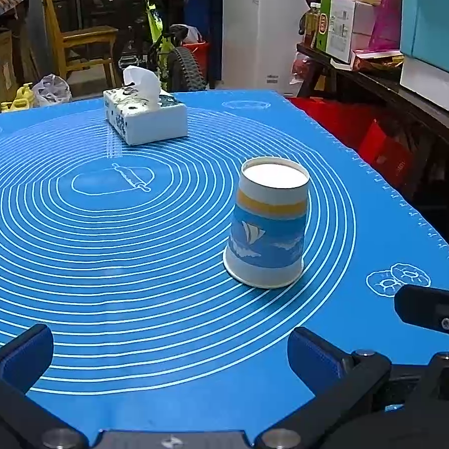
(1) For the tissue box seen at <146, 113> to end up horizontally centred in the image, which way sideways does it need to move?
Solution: right
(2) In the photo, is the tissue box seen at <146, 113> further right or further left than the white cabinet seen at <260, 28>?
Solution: left
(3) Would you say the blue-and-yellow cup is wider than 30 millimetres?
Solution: yes
